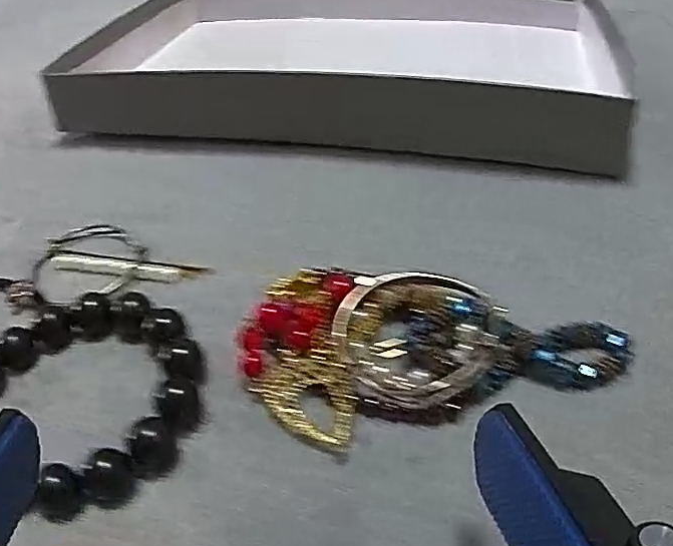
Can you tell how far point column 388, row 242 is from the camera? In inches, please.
Approximately 8.7 inches
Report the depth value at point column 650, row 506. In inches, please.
Approximately 5.3 inches
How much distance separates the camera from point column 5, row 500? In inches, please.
Approximately 3.5 inches
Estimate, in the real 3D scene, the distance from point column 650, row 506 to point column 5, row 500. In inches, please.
Approximately 5.7 inches
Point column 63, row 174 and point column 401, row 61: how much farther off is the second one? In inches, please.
Approximately 2.5 inches
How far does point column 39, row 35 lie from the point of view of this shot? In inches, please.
Approximately 18.5 inches
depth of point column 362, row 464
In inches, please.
Approximately 6.0 inches
